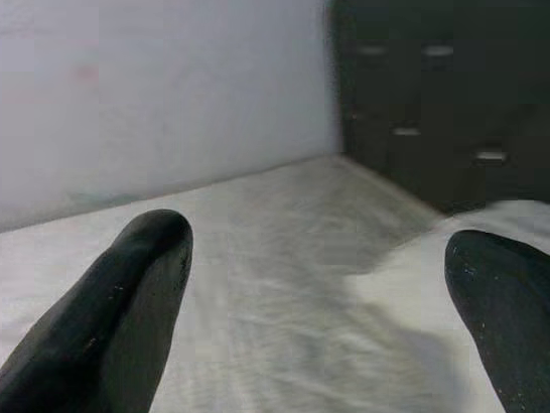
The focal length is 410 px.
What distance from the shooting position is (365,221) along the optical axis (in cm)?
94.7

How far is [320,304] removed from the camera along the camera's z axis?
0.71m

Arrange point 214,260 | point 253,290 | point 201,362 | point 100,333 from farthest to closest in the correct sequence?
point 214,260 → point 253,290 → point 201,362 → point 100,333

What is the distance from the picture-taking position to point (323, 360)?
1.967 feet

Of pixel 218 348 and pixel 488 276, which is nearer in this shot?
pixel 488 276

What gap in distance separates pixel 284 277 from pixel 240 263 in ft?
0.38

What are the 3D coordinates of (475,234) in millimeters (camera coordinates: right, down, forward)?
(48, 7, 95)

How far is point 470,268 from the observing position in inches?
3.67

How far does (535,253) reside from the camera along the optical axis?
7.9cm

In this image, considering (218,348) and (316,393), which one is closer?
(316,393)

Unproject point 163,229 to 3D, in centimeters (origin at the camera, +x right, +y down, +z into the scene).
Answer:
(-2.4, 0.5, 9.1)

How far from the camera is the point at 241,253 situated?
90.9 cm

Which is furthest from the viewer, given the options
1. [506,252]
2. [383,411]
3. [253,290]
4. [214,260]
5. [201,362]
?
[214,260]

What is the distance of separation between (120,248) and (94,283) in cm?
1.1

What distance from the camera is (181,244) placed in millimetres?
96

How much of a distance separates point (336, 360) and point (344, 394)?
0.198 feet

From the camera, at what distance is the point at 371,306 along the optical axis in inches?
23.71

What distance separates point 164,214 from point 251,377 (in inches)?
21.71

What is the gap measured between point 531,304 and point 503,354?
1.7cm

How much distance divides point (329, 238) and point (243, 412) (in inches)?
17.66

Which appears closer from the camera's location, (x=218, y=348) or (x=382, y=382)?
(x=382, y=382)

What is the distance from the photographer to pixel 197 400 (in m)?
0.57

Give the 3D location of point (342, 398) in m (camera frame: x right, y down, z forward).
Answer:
(0.090, 0.256, 0.536)
